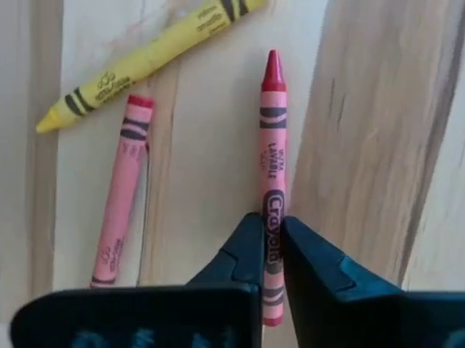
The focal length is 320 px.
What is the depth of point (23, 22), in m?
0.097
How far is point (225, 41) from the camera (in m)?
0.092
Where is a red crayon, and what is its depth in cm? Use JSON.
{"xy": [273, 121], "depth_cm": 9.1}
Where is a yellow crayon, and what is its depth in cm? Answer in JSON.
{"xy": [212, 17], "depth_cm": 9.0}
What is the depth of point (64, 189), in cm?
10.8
